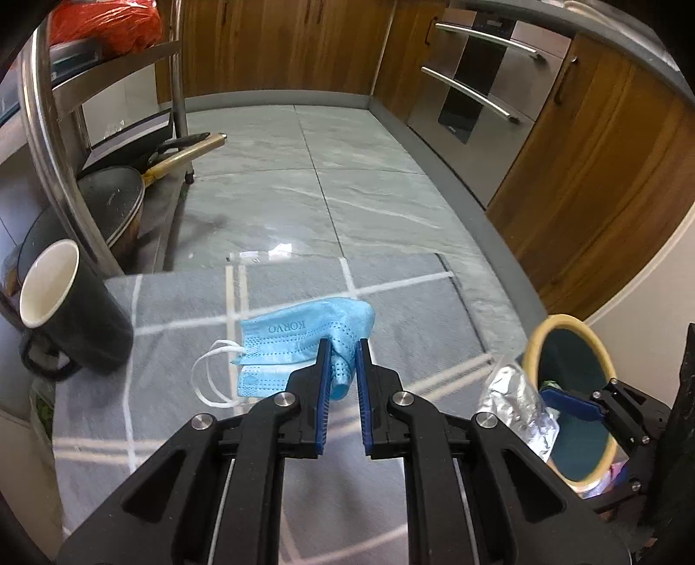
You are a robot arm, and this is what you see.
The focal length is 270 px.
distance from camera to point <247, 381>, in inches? 5.1 inches.
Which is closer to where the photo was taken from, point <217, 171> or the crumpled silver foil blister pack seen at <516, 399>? The crumpled silver foil blister pack seen at <516, 399>.
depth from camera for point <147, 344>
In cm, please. 20.5 centimetres.
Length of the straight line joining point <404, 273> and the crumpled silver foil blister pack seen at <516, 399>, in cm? 20.0 centimetres.
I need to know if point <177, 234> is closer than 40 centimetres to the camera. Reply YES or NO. NO.
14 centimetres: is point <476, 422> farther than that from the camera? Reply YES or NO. NO.
